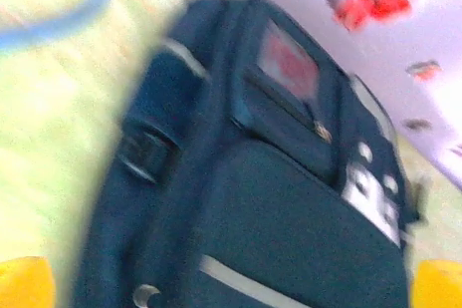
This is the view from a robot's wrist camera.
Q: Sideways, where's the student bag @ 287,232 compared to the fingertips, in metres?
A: 0.041 m to the right
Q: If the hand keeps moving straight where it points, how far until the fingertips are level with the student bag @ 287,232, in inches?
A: 5.9 in
